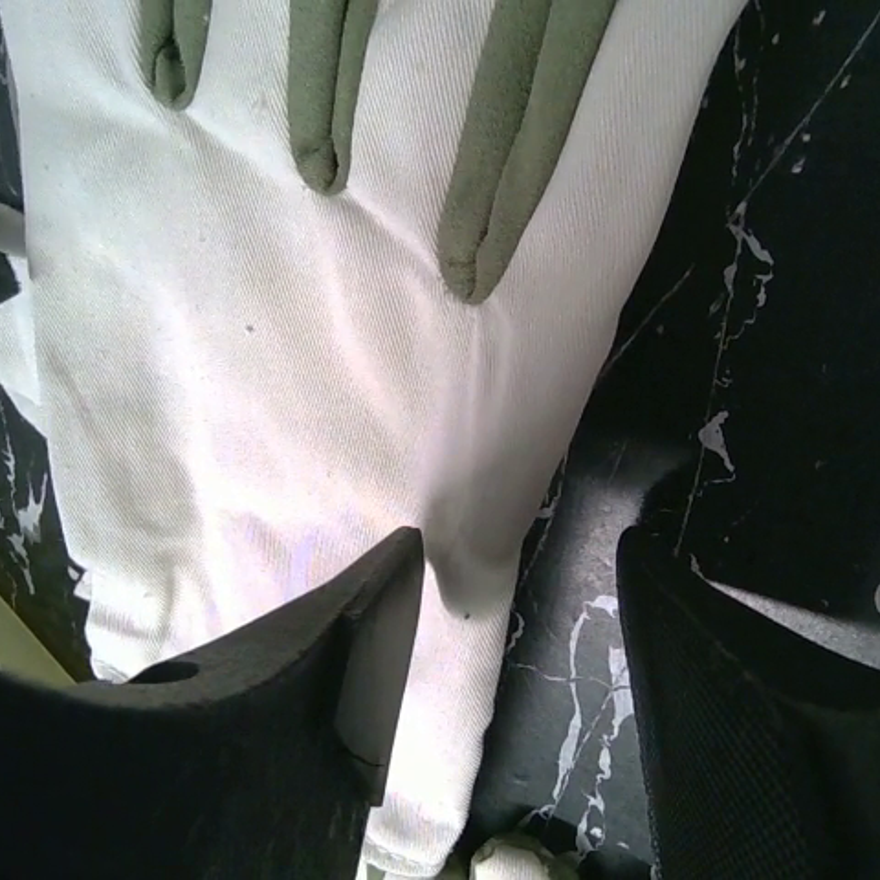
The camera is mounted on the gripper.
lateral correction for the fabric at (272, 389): Left.
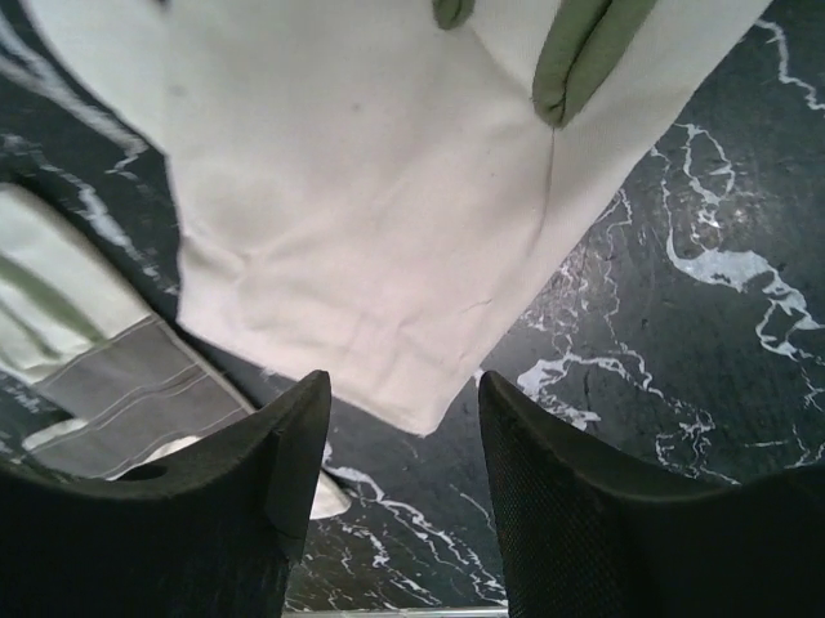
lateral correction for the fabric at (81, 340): Left.
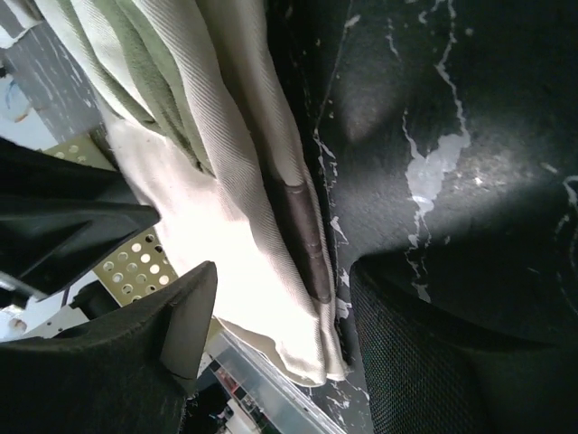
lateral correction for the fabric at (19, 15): Left.
